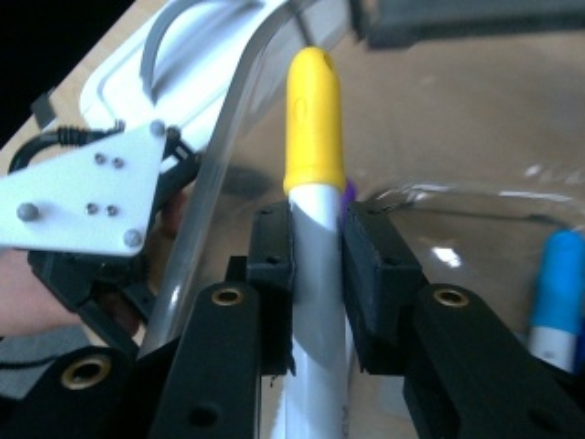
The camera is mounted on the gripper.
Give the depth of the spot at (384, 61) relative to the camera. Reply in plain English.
Maybe 27.7 cm.

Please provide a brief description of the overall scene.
A black two-fingered gripper holds a white marker with a yellow cap above a clear plastic container. An object with a blue end lies to the right, while a white plate with screws, black mechanical parts and part of a person's arm appear on the left. A white object with a grey cable is visible near the top left.

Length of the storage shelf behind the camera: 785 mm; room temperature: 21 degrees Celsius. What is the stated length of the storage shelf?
The stated length of the storage shelf is 785 mm.

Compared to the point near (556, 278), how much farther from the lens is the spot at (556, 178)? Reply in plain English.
By about 3.5 cm.

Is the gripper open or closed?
Closed around an object.

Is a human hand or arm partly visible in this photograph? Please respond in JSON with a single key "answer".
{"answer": "yes"}

